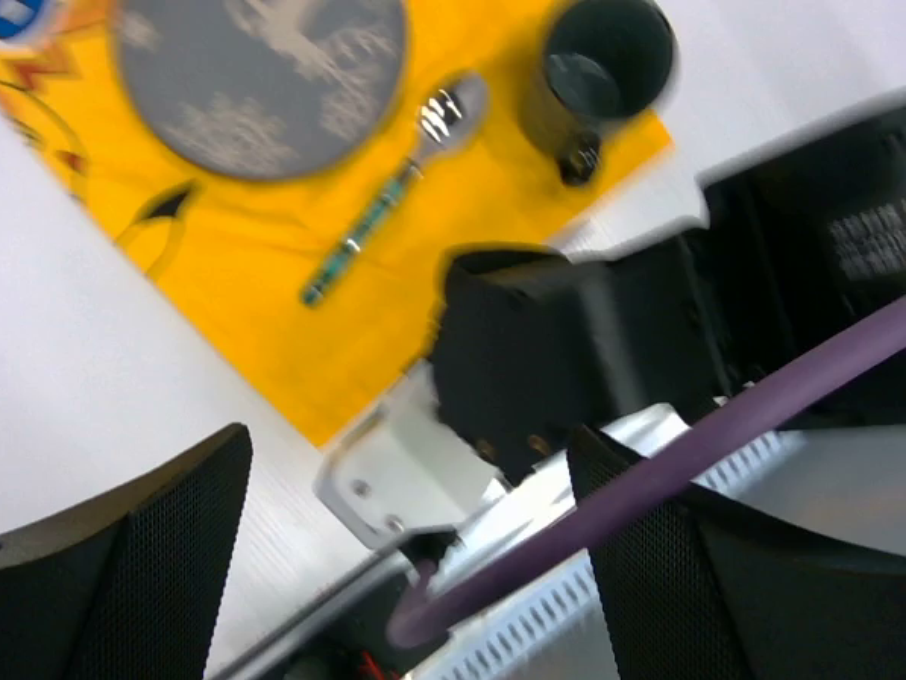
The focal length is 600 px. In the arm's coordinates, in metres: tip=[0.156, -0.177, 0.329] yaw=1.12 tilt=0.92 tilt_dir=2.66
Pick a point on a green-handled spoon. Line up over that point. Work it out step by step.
Green-handled spoon: pixel (448, 117)
Going straight down, the gripper lands at: (402, 425)
Error right in the picture ≈ 0.037 m
Error up in the picture ≈ 0.213 m
Picture right, in the arm's axes = (cos(yaw), sin(yaw)) = (cos(1.12), sin(1.12)) = (0.436, 0.900)
Picture up, in the arm's axes = (-sin(yaw), cos(yaw)) = (-0.900, 0.436)
Move = error right × picture right + error up × picture up = 0.037 × (0.436, 0.900) + 0.213 × (-0.900, 0.436) = (-0.176, 0.126) m
New position = tip + move = (0.156, -0.177) + (-0.176, 0.126) = (-0.020, -0.051) m
Distance to move = √((-0.176)² + 0.126²) = 0.216 m
Lined up already (within 0.02 m)? 0.216 ≥ 0.02, so no
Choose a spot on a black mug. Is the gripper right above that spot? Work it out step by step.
Black mug: pixel (610, 49)
Going straight down, the gripper lands at: (402, 425)
Error right in the picture ≈ 0.148 m
Error up in the picture ≈ 0.252 m
Picture right, in the arm's axes = (cos(yaw), sin(yaw)) = (cos(1.12), sin(1.12)) = (0.436, 0.900)
Picture up, in the arm's axes = (-sin(yaw), cos(yaw)) = (-0.900, 0.436)
Move = error right × picture right + error up × picture up = 0.148 × (0.436, 0.900) + 0.252 × (-0.900, 0.436) = (-0.162, 0.243) m
New position = tip + move = (0.156, -0.177) + (-0.162, 0.243) = (-0.006, 0.066) m
Distance to move = √((-0.162)² + 0.243²) = 0.292 m
Lined up (within 0.02 m)? 0.292 ≥ 0.02, so no
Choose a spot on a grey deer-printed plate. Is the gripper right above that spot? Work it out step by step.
Grey deer-printed plate: pixel (263, 90)
Going straight down, the gripper lands at: (402, 425)
Error right in the picture ≈ -0.100 m
Error up in the picture ≈ 0.237 m
Picture right, in the arm's axes = (cos(yaw), sin(yaw)) = (cos(1.12), sin(1.12)) = (0.436, 0.900)
Picture up, in the arm's axes = (-sin(yaw), cos(yaw)) = (-0.900, 0.436)
Move = error right × picture right + error up × picture up = -0.100 × (0.436, 0.900) + 0.237 × (-0.900, 0.436) = (-0.257, 0.013) m
New position = tip + move = (0.156, -0.177) + (-0.257, 0.013) = (-0.101, -0.164) m
Distance to move = √((-0.257)² + 0.013²) = 0.257 m
Lined up (within 0.02 m)? 0.257 ≥ 0.02, so no
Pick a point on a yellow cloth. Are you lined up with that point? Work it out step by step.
Yellow cloth: pixel (229, 246)
Going straight down, the gripper lands at: (402, 425)
Error right in the picture ≈ -0.124 m
Error up in the picture ≈ 0.121 m
Picture right, in the arm's axes = (cos(yaw), sin(yaw)) = (cos(1.12), sin(1.12)) = (0.436, 0.900)
Picture up, in the arm's axes = (-sin(yaw), cos(yaw)) = (-0.900, 0.436)
Move = error right × picture right + error up × picture up = -0.124 × (0.436, 0.900) + 0.121 × (-0.900, 0.436) = (-0.163, -0.059) m
New position = tip + move = (0.156, -0.177) + (-0.163, -0.059) = (-0.007, -0.236) m
Distance to move = √((-0.163)² + (-0.059)²) = 0.173 m
Lined up (within 0.02 m)? 0.173 ≥ 0.02, so no
